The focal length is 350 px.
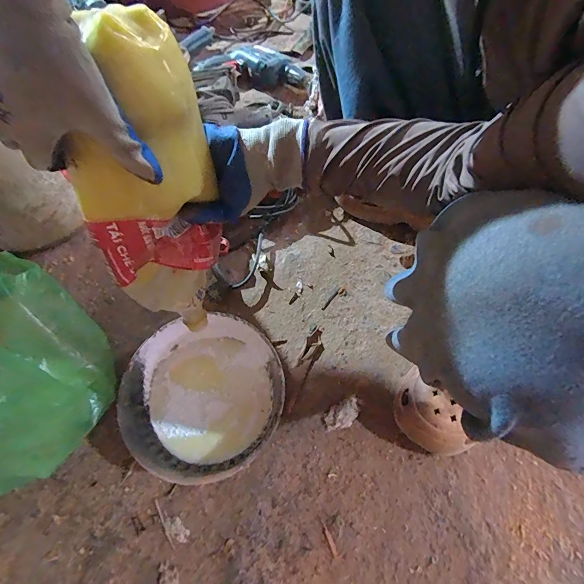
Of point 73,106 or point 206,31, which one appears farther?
point 206,31

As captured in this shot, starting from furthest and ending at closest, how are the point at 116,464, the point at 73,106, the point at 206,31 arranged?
the point at 206,31
the point at 116,464
the point at 73,106

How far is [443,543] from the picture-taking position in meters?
0.422

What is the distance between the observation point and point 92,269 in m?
0.636

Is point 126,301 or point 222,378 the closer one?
point 222,378

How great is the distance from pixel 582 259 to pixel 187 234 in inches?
13.23

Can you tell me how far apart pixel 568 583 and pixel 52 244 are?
91.2cm

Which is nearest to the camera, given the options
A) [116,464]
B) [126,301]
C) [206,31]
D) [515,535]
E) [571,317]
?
[571,317]

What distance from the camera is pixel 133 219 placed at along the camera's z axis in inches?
12.77

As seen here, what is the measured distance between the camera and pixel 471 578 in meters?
0.406

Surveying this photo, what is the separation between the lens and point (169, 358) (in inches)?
20.36

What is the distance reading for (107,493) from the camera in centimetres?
46.9

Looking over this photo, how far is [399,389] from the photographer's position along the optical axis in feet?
1.673

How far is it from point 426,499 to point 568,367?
0.394m

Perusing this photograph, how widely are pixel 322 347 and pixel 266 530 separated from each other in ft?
0.828

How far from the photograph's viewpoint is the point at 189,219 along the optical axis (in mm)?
366

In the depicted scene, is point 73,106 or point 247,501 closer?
point 73,106

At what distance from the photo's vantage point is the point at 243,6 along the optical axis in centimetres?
106.1

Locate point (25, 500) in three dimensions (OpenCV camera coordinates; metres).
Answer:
(-0.352, 0.276, 0.464)

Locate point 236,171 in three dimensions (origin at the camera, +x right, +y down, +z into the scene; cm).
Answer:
(-5.7, -12.4, 36.0)

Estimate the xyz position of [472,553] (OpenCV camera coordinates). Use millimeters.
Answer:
(214, 311, 416)

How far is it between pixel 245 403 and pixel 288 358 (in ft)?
0.312

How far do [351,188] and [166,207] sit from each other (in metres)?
0.179
